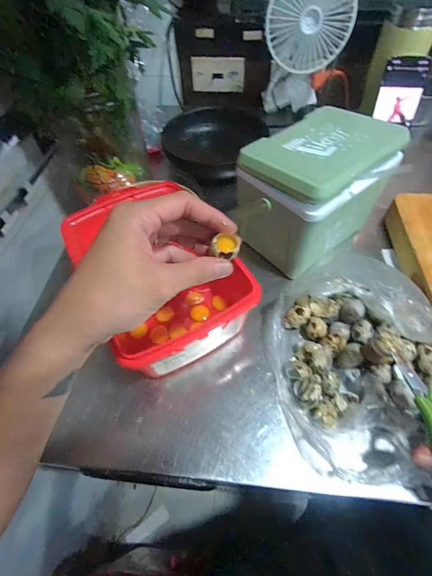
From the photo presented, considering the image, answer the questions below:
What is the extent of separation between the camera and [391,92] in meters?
0.523

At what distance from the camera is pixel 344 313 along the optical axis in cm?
35.1

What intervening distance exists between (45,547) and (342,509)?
21.41 inches

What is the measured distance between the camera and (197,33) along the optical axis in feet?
2.052

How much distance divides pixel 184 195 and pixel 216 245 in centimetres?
4.6

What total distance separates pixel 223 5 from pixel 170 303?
2.024 feet

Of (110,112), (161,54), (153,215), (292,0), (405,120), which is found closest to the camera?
(153,215)

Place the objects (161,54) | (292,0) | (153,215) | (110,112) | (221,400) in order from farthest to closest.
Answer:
(161,54) > (292,0) > (110,112) > (221,400) > (153,215)

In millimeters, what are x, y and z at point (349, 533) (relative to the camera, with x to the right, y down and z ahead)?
(233, 428, 521)

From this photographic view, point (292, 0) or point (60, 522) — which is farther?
point (60, 522)

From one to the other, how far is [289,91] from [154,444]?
2.297ft

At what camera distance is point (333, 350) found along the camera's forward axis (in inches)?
13.21

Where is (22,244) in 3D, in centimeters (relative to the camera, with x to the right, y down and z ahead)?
(-27.1, -6.0, 41.7)

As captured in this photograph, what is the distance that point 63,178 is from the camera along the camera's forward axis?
500 millimetres

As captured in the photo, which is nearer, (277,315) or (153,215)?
(153,215)

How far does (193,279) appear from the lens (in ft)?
0.724

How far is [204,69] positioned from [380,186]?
20.15 inches

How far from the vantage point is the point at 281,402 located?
32.6cm

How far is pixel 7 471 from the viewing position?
23.0 centimetres

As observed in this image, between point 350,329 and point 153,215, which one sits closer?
point 153,215

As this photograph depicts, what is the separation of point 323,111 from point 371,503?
2.123ft

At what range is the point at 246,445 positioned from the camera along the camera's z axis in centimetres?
30.8

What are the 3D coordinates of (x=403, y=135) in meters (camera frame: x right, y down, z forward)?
(0.221, -0.180, 0.352)
